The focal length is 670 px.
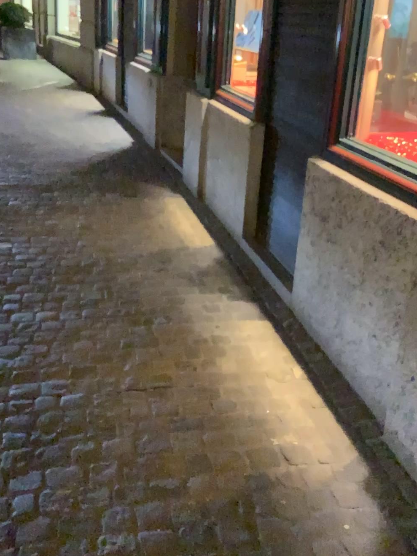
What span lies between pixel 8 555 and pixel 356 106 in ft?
7.05

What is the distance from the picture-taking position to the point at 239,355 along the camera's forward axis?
9.31 ft

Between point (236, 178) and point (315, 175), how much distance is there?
4.30 feet

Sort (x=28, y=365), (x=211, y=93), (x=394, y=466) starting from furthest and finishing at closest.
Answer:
(x=211, y=93), (x=28, y=365), (x=394, y=466)

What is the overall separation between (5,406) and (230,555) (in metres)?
1.01

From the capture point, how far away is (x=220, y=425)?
2363mm

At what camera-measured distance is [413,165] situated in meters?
2.35

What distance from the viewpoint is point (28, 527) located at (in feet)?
6.14

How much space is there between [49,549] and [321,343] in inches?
58.7

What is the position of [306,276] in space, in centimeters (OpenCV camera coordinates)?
(45, -1, 309)

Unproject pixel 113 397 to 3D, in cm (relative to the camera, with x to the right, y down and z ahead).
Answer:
(-35, 44, 250)

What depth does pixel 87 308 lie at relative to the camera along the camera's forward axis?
3176 mm

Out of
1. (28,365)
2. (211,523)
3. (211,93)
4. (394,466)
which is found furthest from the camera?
(211,93)

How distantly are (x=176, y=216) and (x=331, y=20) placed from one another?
1.95 m

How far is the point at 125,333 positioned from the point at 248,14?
2.48m

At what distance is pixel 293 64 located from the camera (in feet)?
11.3

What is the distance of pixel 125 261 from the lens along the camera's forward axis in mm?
3762

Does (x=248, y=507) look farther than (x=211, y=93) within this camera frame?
No

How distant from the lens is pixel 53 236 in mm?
4076

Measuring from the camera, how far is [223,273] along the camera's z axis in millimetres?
3693

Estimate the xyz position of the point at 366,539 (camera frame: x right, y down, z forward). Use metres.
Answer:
(0.44, 0.73, 1.88)

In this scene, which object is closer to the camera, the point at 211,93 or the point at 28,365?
the point at 28,365
